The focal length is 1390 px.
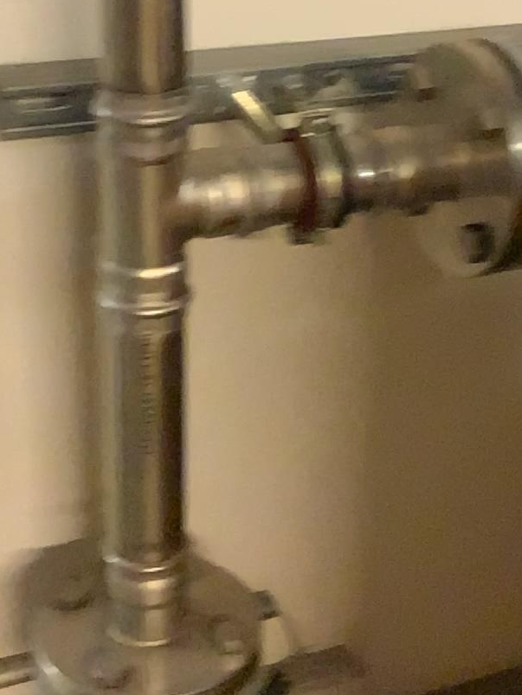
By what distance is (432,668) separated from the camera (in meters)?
1.44

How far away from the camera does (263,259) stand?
1136 mm

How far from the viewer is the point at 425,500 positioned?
1.34 m

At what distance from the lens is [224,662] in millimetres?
982

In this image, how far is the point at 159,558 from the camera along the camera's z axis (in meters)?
0.96

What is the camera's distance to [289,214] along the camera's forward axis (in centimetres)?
88

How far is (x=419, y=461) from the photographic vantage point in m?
1.31

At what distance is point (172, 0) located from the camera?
78cm
